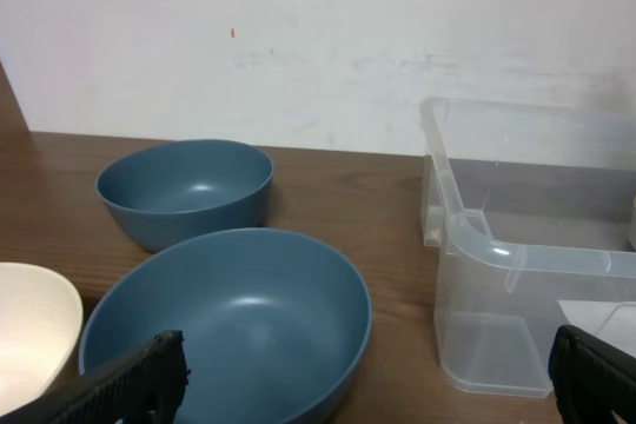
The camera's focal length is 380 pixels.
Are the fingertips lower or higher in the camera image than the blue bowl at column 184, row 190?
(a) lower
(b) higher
(a) lower
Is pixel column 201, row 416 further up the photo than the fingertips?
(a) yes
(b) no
(b) no
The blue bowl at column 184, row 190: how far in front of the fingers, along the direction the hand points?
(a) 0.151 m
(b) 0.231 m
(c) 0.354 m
(c) 0.354 m
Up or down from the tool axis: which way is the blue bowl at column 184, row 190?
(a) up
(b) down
(b) down
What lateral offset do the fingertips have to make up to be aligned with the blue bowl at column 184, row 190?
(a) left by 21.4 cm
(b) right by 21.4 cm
(a) left by 21.4 cm
